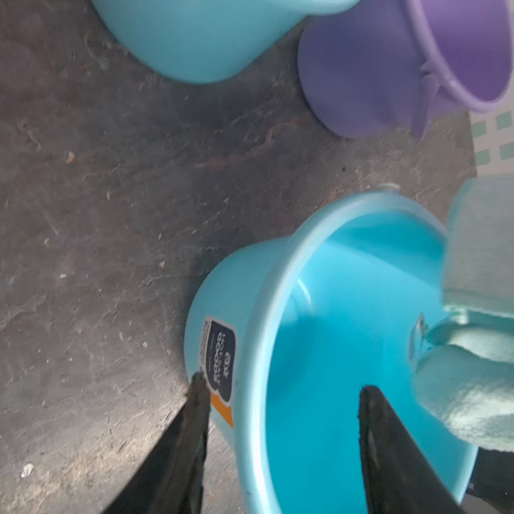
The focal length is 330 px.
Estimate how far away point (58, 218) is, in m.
0.262
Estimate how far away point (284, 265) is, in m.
0.160
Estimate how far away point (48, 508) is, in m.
0.244
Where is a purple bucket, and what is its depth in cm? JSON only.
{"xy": [411, 57], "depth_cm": 28.7}
